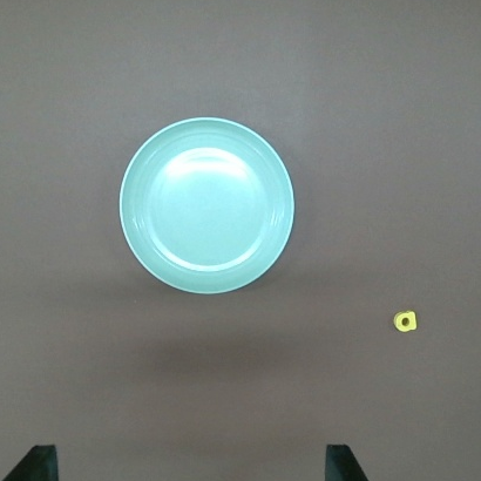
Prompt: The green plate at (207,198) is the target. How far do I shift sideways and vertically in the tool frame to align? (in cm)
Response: left 0.8 cm / up 12.8 cm

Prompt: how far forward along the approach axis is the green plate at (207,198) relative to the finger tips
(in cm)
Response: 37.7 cm

